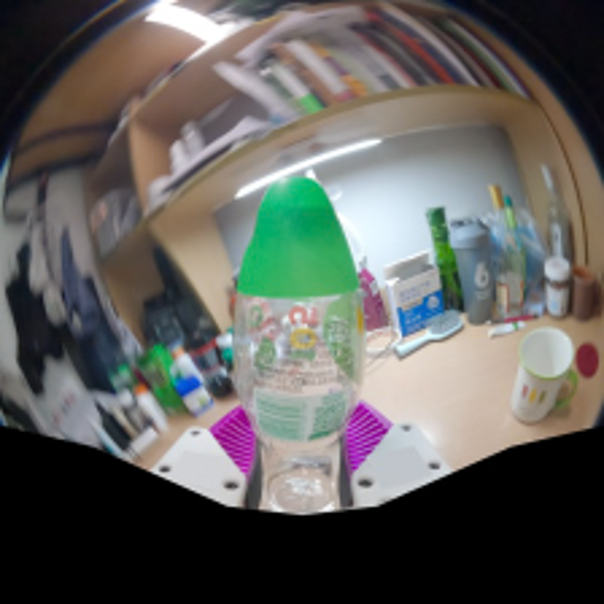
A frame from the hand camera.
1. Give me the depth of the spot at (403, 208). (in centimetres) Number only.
62.2
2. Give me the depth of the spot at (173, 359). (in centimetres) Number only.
50.2
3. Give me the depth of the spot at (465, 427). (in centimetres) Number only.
21.7
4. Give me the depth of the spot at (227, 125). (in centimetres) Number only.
59.2
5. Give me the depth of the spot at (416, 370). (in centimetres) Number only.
37.2
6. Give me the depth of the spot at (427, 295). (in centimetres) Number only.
46.5
